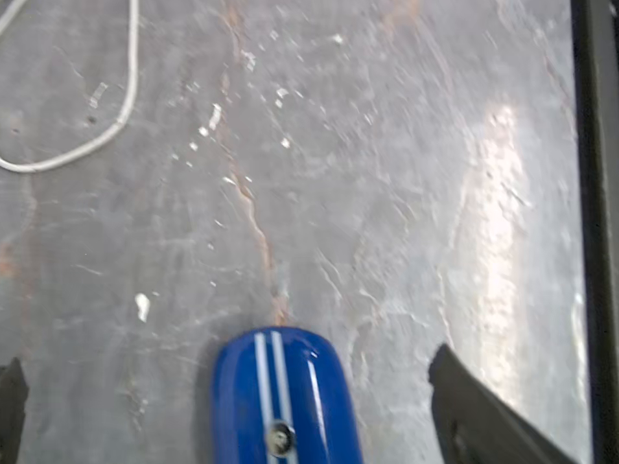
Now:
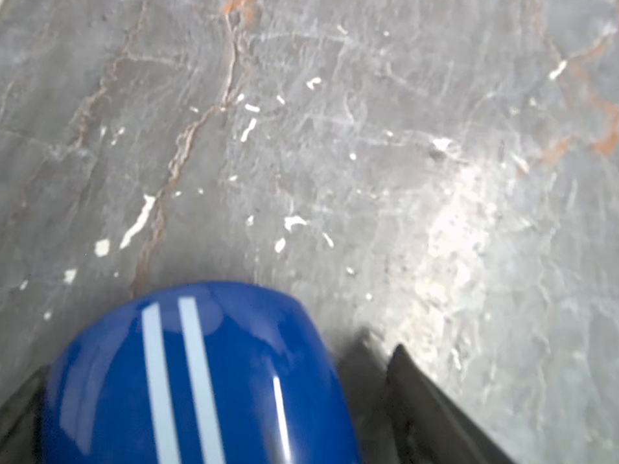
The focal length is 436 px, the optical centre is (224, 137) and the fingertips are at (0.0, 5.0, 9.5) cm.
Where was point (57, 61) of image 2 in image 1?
[159, 68]
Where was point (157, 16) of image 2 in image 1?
[197, 34]
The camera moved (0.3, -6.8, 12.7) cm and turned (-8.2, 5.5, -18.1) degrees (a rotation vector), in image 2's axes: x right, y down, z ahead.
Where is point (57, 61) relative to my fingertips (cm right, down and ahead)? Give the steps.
Match in image 1: (159, 68)
Lens distortion: small
Corrected for the turn = (159, 68) rotated by (8.2, -5.5, 18.1) degrees = (149, -23)
Parallax in x = 149 − 57 = 92 px
Pixels from centre = 149 − 224 = -75 px
Depth = (focal length × move right − pixels from centre × move ahead) ÷ parallax = (436 × 0.3 − (-75) × 12.7) ÷ 92 = (130.8 − (-952.5)) ÷ 92 = 1083.3 ÷ 92 = 11.8 cm
Right of the camera = (x − centre x) × depth ÷ focal length = (57 − 224) × 11.8 ÷ 436 = -4.5 cm
Down from the camera = (y − centre y) × depth ÷ focal length = (61 − 137) × 11.8 ÷ 436 = -2.1 cm
From the fingertips = (right, down, depth) − fingertips = (-4.5, -2.1, 11.8) − (0.0, 5.0, 9.5) = (-4.5, -7.1, 2.3) cm
Between the fingers? no
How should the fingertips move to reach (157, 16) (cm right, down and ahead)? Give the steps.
Match in image 1: (197, 34)
Lens distortion: small, but non-square pixels can throw off triangulation
Depth ≈ 12.0 cm
Right of the camera ≈ -1.9 cm
Down from the camera ≈ -3.1 cm
From the fingertips = (right, down, depth) − fingertips = (-1.9, -3.1, 12.0) − (0.0, 5.0, 9.5) = (-1.9, -8.1, 2.5) cm
Between the fingers? no
